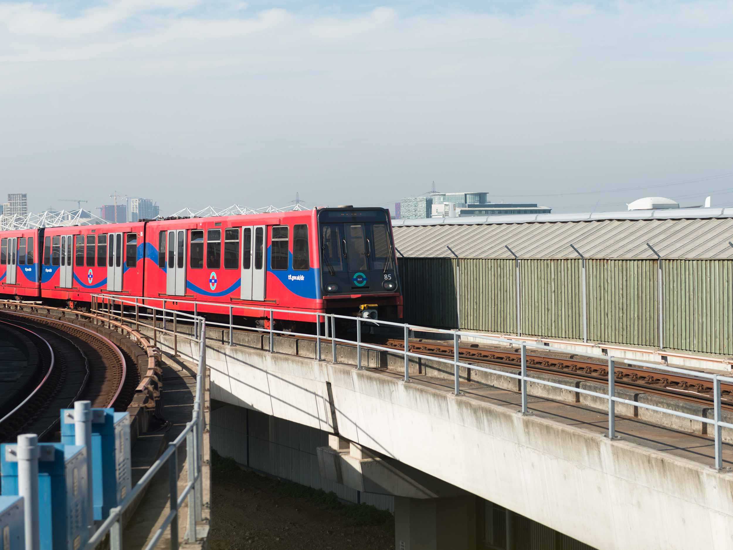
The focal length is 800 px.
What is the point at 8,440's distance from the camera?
11.9 meters

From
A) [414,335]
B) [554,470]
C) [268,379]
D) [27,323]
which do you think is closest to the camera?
[554,470]

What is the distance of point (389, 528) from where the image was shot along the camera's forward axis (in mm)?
23375

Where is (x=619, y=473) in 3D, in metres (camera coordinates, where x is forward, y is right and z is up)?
(8.22, 2.59, -2.03)

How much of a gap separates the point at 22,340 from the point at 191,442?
64.1 feet

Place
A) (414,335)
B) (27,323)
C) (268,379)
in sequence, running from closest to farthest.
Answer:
(268,379), (414,335), (27,323)

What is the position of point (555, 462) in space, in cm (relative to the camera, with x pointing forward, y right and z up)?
(916, 215, -213)

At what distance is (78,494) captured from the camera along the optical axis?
5.09m

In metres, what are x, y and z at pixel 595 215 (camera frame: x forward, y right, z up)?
(22.77, 6.50, 1.68)

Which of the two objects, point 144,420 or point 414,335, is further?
point 414,335

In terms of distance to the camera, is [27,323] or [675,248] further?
[27,323]

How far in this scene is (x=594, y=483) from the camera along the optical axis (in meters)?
8.58

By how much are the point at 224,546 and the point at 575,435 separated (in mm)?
15516

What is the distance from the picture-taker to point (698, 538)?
741 centimetres

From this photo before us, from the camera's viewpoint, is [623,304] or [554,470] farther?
[623,304]

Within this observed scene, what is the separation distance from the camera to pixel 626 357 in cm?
1747

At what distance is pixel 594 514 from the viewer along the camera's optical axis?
28.4 ft

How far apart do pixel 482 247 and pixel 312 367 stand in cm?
968

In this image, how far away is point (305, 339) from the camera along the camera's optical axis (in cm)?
1795

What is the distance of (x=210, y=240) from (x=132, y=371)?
4.87 m

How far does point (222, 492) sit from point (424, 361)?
1561cm

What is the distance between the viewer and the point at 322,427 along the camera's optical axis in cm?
1510

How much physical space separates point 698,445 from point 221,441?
24.7 metres
